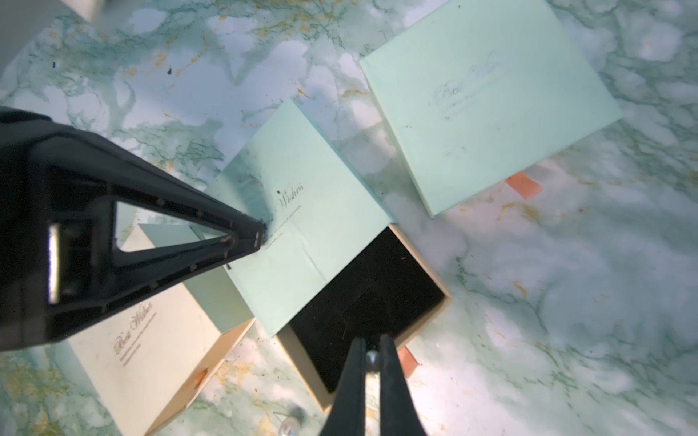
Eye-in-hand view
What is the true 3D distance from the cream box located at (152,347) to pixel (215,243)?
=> approx. 3.5 in
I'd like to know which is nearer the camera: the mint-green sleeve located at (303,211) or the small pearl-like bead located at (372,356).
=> the small pearl-like bead
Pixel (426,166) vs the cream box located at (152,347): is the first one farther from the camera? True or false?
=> false
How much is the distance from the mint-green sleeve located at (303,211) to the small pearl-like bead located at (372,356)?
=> approx. 3.1 in
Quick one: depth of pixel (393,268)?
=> approx. 5.1 in
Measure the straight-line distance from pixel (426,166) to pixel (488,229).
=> approx. 2.3 in
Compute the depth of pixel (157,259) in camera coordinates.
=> approx. 4.6 in
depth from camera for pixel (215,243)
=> approx. 5.0 in
